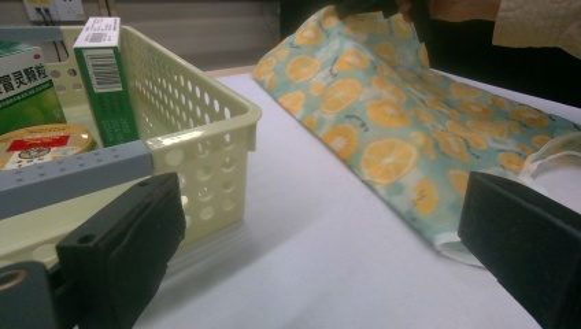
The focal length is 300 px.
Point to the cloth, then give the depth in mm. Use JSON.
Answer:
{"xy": [391, 129], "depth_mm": 277}

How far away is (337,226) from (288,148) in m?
0.11

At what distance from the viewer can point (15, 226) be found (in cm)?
19.2

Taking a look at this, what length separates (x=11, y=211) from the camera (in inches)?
4.04

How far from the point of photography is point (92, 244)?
5.5 centimetres

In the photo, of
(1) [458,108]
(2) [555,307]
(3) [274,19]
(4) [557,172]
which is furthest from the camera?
(3) [274,19]

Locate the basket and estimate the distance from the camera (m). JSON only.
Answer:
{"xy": [198, 129], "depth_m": 0.145}

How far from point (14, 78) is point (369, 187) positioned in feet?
1.00

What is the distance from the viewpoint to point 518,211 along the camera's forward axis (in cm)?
7.0

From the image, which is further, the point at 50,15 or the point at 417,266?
the point at 50,15

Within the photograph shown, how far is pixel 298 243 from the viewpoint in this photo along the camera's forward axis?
0.20 m

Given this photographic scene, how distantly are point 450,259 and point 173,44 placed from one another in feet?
5.04

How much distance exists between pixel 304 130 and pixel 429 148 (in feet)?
0.44

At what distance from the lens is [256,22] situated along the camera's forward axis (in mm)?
1599

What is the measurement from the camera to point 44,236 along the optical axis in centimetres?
12.4

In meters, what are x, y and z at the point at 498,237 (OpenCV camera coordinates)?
(0.054, 0.019, 0.076)

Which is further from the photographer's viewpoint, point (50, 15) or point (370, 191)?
point (50, 15)

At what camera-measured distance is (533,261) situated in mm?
67

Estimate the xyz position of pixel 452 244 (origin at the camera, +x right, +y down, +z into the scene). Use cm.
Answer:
(11.3, 5.6, 20.6)
